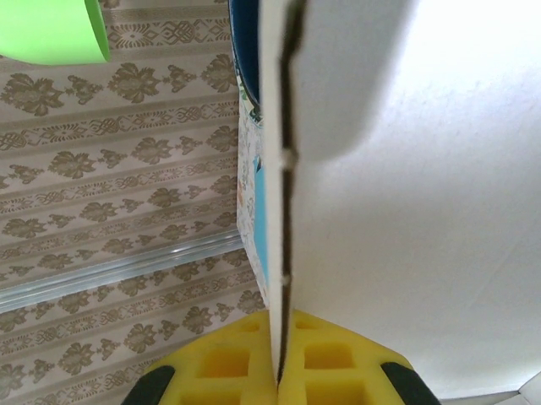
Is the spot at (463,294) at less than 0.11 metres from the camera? No.
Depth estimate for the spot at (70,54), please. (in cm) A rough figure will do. 28 centimetres.
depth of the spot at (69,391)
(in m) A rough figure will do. 0.69 metres.
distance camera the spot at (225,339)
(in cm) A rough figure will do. 7 centimetres.
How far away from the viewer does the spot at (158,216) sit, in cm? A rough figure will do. 76 centimetres.
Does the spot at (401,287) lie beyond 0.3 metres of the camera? No.
